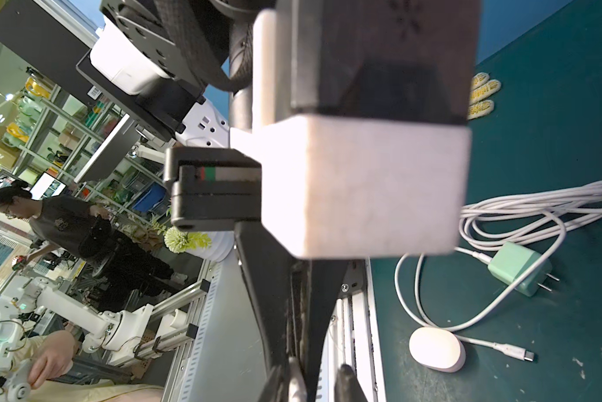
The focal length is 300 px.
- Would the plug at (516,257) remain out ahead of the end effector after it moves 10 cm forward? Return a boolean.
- True
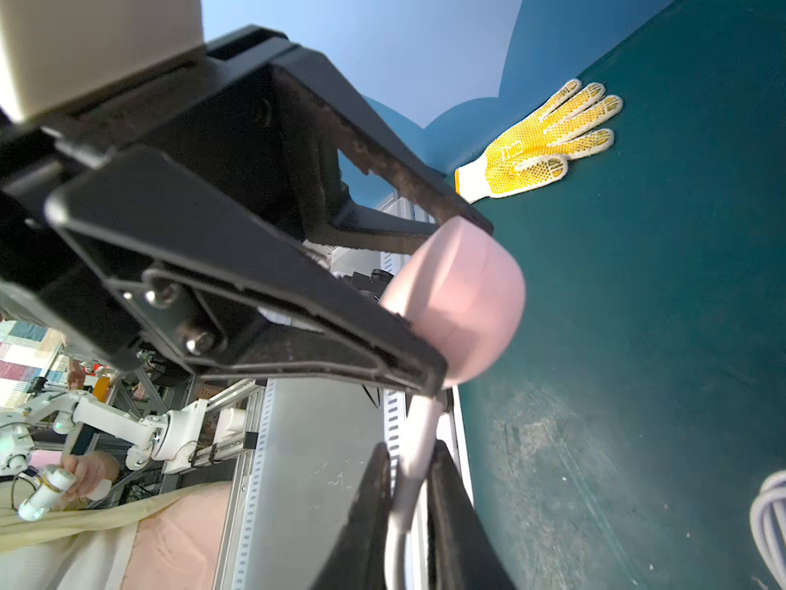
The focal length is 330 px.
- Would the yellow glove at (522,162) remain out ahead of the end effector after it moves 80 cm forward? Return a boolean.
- False
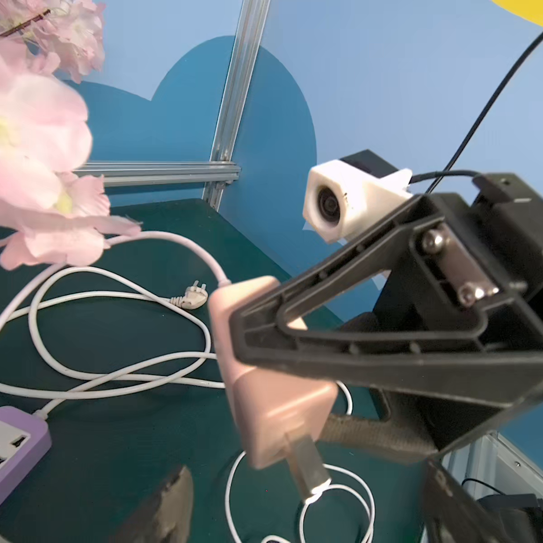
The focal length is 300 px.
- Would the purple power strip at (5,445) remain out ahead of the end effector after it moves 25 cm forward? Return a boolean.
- False
